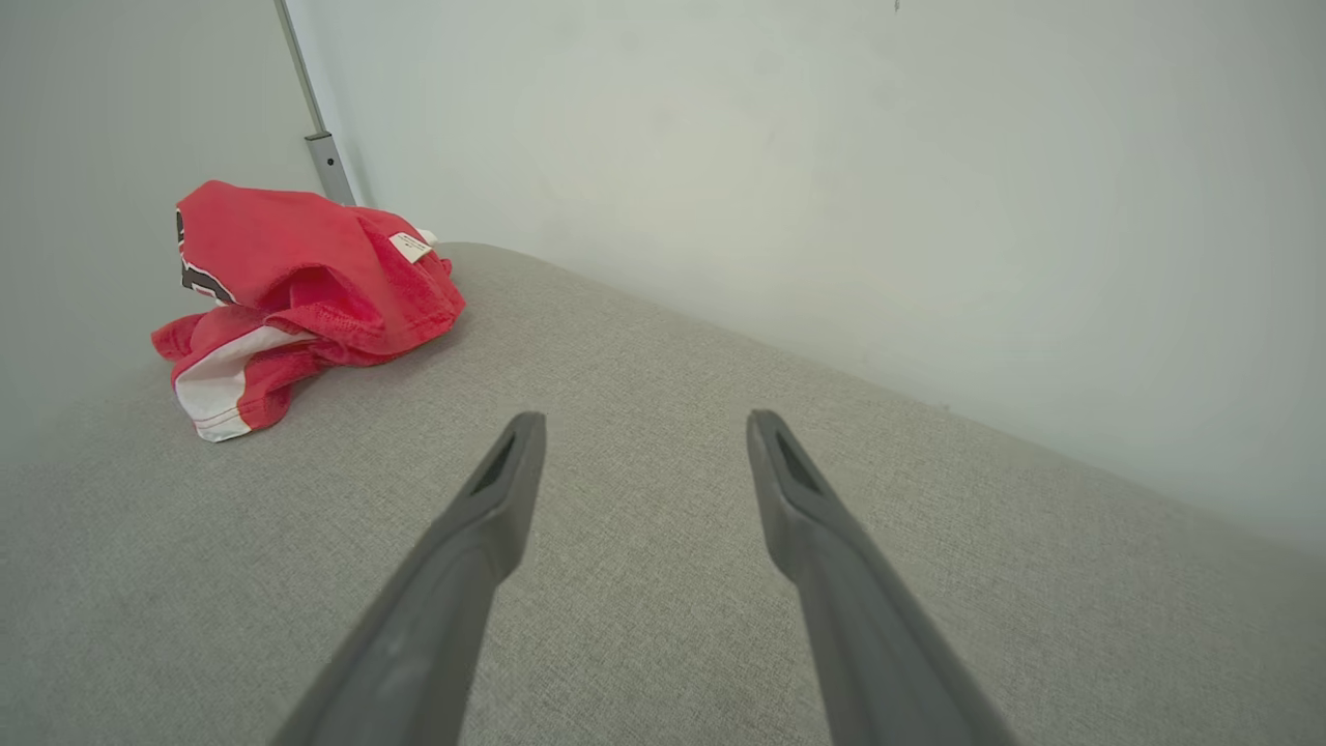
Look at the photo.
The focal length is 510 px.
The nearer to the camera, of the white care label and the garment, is the garment.
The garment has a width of 126 millimetres.
